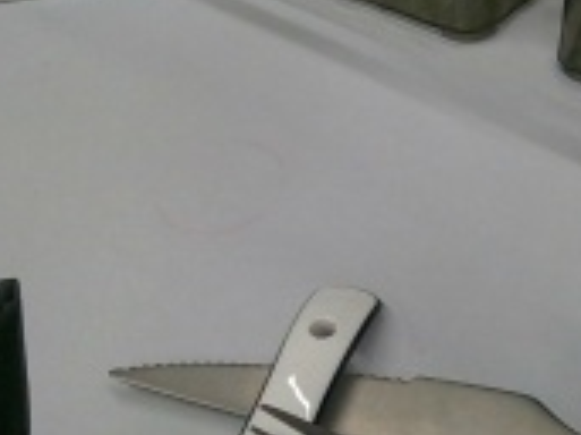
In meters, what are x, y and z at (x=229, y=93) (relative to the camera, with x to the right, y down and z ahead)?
(-0.021, -0.042, 0.252)

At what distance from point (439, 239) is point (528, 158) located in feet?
0.128

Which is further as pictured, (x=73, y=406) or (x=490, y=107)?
(x=490, y=107)

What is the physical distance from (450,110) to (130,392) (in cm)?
12.6

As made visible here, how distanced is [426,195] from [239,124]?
69 mm

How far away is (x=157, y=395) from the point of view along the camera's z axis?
17.5 cm

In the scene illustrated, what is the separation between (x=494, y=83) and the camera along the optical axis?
233 millimetres

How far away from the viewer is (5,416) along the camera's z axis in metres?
0.081

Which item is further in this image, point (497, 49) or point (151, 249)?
point (497, 49)

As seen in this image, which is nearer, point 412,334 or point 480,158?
point 412,334

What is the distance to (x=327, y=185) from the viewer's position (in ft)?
0.701

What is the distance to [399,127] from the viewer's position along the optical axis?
0.226 meters

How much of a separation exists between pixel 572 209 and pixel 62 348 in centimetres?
13.7

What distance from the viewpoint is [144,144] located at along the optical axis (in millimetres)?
242

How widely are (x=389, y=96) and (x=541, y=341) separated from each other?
0.328ft

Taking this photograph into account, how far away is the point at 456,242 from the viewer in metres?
0.191

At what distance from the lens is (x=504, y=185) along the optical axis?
0.202 meters

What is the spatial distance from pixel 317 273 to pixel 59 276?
0.074 meters

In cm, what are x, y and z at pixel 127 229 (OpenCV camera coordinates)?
(-4.7, 0.4, 21.5)

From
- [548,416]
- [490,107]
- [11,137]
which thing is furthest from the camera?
[11,137]

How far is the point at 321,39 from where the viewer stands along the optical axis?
0.873ft

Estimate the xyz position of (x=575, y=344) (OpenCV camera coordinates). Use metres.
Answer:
(0.064, 0.029, 0.165)

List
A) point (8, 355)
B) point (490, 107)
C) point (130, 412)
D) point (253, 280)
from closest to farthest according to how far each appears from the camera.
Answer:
point (8, 355), point (130, 412), point (253, 280), point (490, 107)
